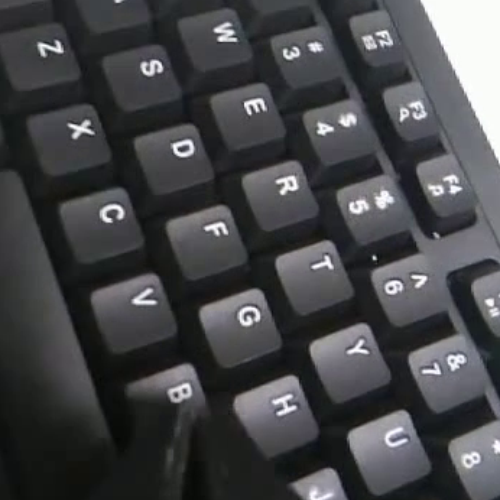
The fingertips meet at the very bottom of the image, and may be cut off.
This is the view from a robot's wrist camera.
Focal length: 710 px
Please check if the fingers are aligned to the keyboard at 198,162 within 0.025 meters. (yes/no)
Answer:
no
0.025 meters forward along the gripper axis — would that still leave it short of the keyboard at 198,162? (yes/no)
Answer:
yes
